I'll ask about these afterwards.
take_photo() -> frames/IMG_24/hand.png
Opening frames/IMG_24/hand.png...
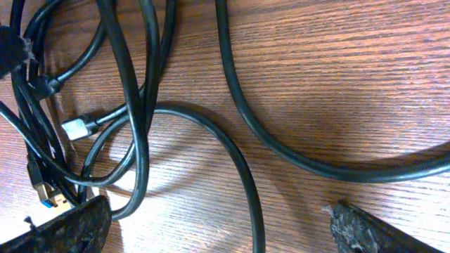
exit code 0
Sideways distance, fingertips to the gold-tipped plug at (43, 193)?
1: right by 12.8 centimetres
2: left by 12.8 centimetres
2
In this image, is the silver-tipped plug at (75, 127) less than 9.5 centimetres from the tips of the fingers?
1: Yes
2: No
2
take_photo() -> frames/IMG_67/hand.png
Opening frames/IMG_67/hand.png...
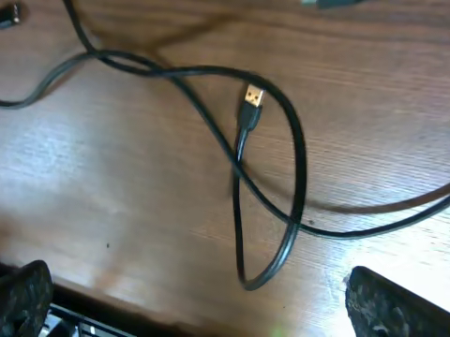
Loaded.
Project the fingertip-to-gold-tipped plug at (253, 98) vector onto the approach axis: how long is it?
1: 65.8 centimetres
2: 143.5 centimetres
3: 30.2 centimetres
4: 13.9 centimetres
4
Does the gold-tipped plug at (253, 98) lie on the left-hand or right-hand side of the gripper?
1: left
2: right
2
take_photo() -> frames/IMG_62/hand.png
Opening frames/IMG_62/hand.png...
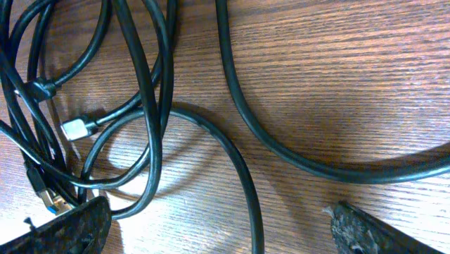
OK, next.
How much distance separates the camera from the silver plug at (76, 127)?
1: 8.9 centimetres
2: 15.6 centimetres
2
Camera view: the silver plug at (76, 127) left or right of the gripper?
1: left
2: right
1
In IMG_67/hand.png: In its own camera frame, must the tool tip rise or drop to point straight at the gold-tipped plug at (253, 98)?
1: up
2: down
1
